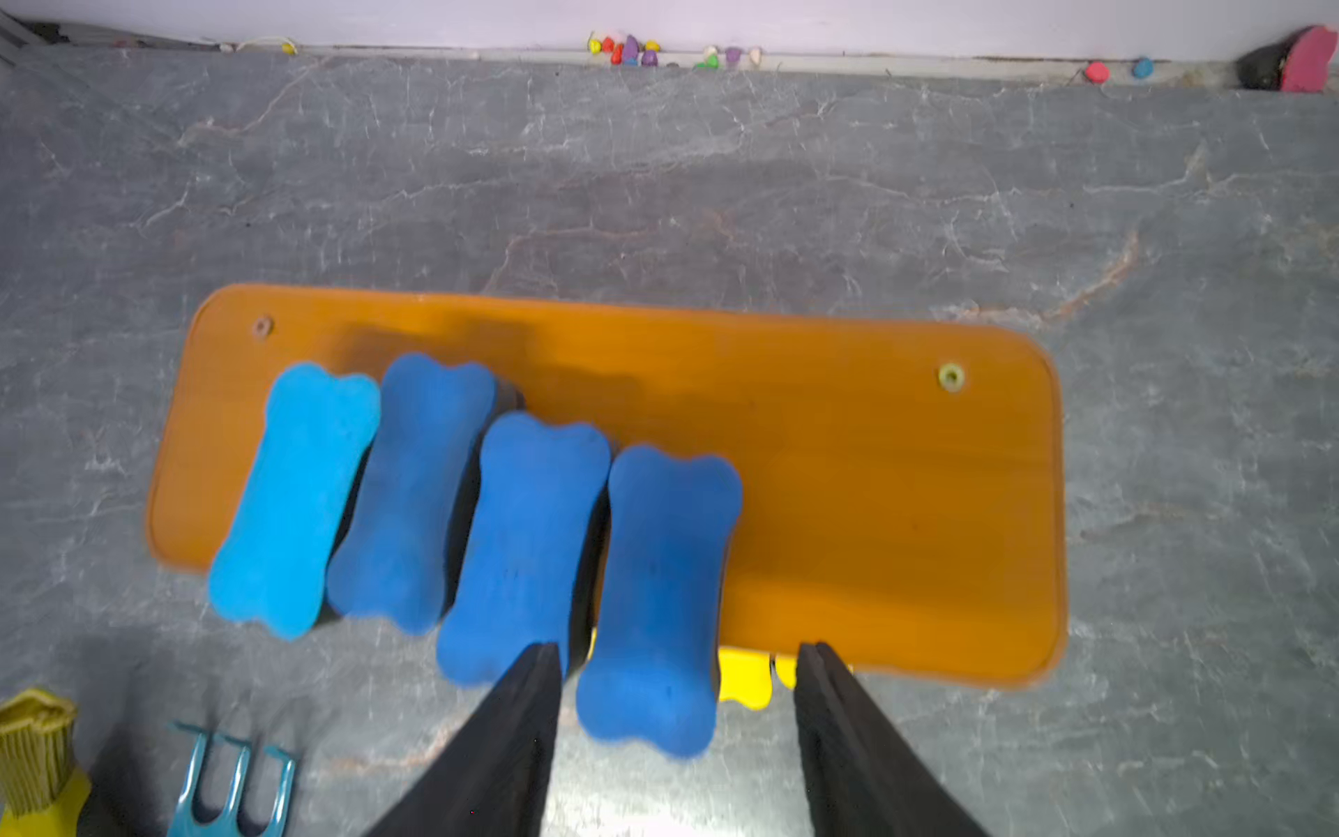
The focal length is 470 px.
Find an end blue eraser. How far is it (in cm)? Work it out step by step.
Location: (660, 593)
Endpoints: (601, 592), (720, 610)
Apparent size = √((720 − 601)² + (610 − 592)²) = 120 px
True size ≈ 3.2 cm
Distance from the camera = focal length × true size ÷ apparent size = 470 × 3.2 ÷ 120 = 12.5 cm
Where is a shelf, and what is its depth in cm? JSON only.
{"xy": [870, 471], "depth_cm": 14.2}
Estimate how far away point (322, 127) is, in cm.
36.1
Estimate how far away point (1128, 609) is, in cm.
25.7
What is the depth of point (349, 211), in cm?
34.6
